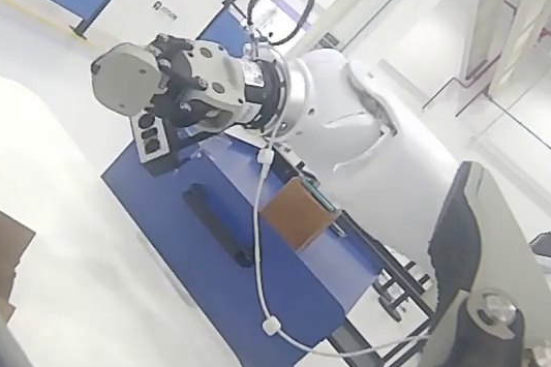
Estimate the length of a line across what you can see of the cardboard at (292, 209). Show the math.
Real size ≈ 8.9 cm
Endpoints: (277, 193), (318, 235)
Size in pixels = √((318 - 277)² + (235 - 193)²) = 59 px
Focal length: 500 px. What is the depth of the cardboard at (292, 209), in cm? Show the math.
Depth = focal length × real size / size in pixels = 500 × 8.9 / 59 = 75.4 cm
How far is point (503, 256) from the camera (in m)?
0.096
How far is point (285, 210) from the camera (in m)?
0.764
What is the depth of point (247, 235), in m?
0.690
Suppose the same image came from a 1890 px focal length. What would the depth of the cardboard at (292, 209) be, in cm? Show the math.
Depth = focal length × real size / size in pixels = 1890 × 8.9 / 59 = 285.1 cm
